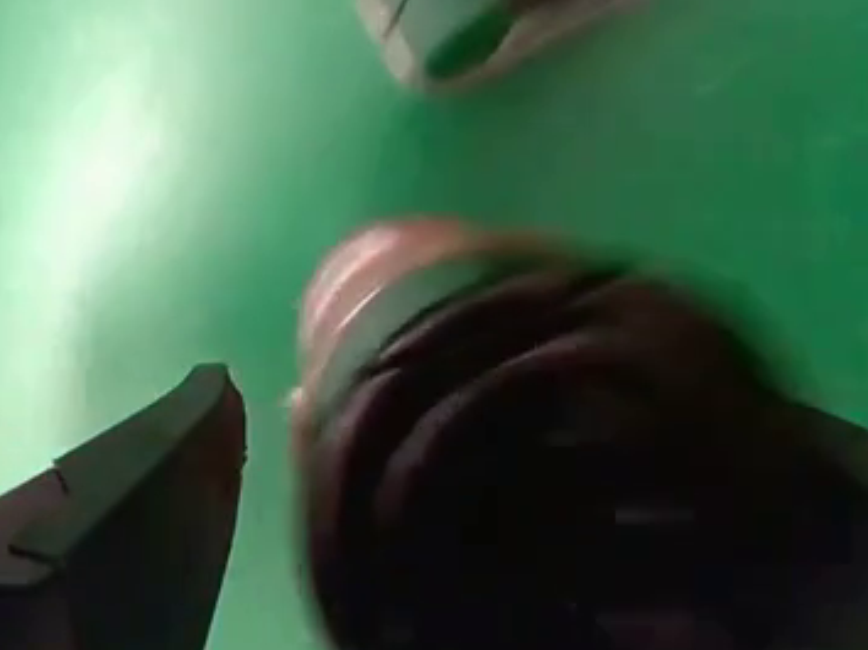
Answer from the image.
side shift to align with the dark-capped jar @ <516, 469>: right 0.2 cm
